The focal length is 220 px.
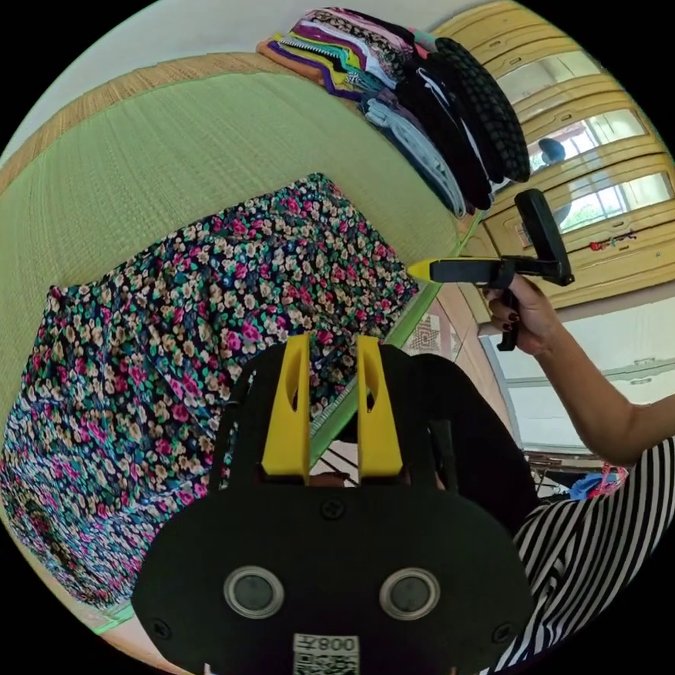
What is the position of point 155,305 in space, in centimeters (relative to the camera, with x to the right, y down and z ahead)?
(-15.1, -2.8, 14.2)

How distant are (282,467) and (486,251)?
1440 millimetres

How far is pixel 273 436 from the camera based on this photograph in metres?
0.069

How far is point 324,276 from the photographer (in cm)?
22.3

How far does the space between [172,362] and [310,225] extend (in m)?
0.194

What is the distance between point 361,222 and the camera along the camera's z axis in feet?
0.831

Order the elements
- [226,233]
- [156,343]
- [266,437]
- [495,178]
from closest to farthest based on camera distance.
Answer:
[266,437]
[156,343]
[226,233]
[495,178]

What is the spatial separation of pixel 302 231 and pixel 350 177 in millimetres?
163

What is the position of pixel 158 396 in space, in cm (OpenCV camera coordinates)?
(-14.0, 4.5, 13.1)

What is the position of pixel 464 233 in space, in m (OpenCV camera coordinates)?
(0.302, -0.249, 0.438)

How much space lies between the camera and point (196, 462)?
0.131 metres

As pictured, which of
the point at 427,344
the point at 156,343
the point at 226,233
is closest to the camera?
the point at 156,343

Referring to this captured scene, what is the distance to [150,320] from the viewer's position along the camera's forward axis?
135 millimetres

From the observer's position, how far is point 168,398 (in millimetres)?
137

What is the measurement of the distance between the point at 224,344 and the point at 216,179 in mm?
194

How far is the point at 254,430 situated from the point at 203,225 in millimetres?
201

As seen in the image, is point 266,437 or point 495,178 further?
point 495,178

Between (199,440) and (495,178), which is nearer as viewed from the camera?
(199,440)

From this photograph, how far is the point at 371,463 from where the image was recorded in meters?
0.062

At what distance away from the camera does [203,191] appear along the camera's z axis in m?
0.180

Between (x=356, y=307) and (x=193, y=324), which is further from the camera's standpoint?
(x=356, y=307)

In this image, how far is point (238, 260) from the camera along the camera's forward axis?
18.0 centimetres

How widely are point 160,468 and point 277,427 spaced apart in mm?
142
